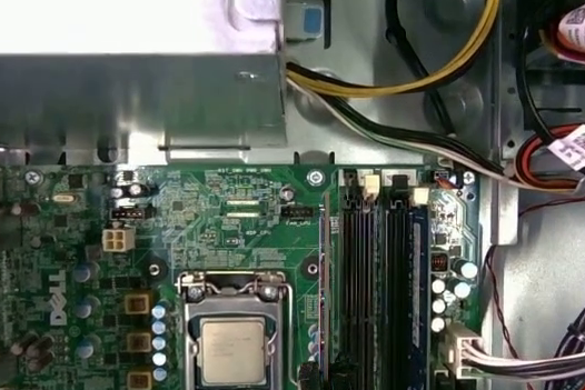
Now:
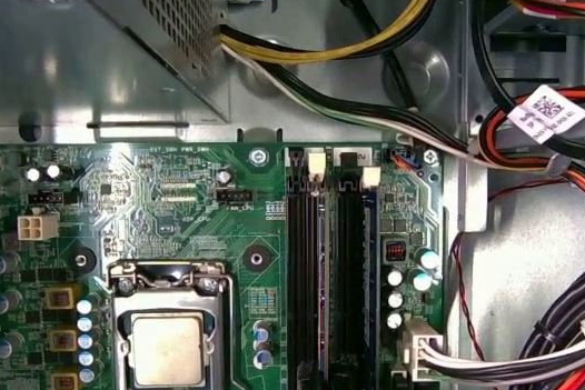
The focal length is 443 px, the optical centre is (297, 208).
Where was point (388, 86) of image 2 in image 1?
[428, 113]
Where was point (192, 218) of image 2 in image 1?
[255, 232]
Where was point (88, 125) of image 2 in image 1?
[160, 147]
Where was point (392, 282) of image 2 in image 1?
[435, 290]
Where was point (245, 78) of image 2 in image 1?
[300, 105]
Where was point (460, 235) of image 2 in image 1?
[493, 247]
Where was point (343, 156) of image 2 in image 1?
[394, 177]
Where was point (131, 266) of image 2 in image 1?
[201, 275]
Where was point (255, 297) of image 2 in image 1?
[310, 303]
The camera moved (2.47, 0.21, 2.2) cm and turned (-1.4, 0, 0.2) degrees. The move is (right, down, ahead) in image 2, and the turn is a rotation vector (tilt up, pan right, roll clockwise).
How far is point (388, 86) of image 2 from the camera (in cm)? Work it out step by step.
Match in image 1: (428, 113)
Lens distortion: small
Corrected for the turn = (428, 113) rotated by (1.4, 0, -0.2) degrees = (428, 101)
Disparity in x = 428 - 388 = 40 px
Pixels from centre = 428 - 297 = 131 px
Depth = (focal length * move right - pixels from centre * move ahead) / disparity = (443 * 2.47 - 131 * 2.2) / 40 = (1094.21 - 288.2) / 40 = 806.01 / 40 = 20.2 cm
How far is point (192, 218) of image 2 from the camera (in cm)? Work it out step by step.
Match in image 1: (255, 232)
Lens distortion: small
Corrected for the turn = (255, 232) rotated by (1.4, 0, -0.2) degrees = (255, 221)
Disparity in x = 255 - 192 = 63 px
Pixels from centre = 255 - 297 = -42 px
Depth = (focal length * move right - pixels from centre * move ahead) / disparity = (443 * 2.47 - (-42) * 2.2) / 63 = (1094.21 - (-92.4)) / 63 = 1186.61 / 63 = 18.8 cm
